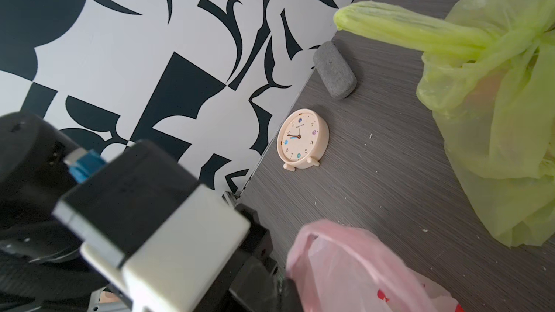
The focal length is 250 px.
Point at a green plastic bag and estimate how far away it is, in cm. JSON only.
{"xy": [548, 133], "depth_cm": 18.6}
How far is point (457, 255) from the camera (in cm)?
32.9
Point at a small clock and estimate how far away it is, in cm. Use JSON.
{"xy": [302, 139], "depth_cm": 54.9}
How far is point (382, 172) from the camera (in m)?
0.433
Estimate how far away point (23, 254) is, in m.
0.124
